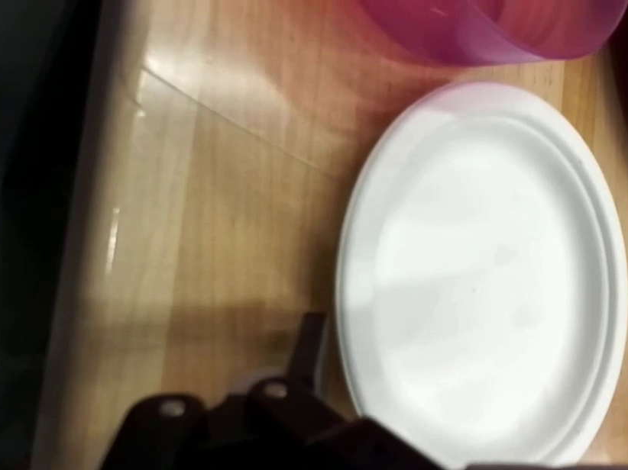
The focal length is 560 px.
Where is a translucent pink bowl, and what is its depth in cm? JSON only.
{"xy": [454, 31], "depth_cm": 16.3}
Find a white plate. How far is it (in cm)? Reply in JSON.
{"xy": [484, 292], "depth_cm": 21.2}
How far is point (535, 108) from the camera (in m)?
0.209
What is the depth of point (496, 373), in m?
0.215
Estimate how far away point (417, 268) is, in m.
0.192
